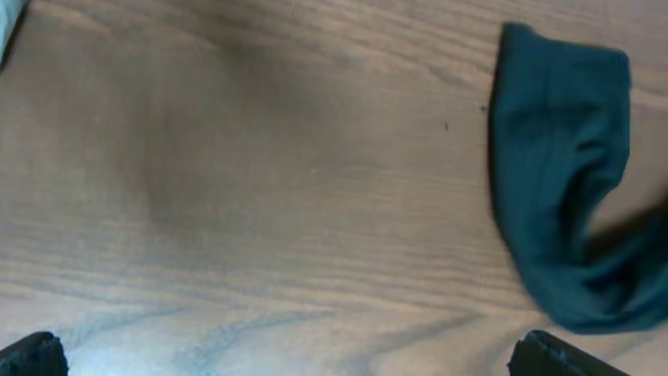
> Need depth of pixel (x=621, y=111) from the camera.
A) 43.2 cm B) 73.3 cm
A
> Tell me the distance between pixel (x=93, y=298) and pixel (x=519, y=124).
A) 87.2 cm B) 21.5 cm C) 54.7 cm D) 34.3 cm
D
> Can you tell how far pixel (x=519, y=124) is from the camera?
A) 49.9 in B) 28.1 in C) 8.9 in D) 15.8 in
D
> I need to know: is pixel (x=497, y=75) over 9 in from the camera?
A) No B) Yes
B
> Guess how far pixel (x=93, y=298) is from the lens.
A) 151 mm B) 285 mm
B
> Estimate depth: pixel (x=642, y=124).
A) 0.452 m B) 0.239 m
A
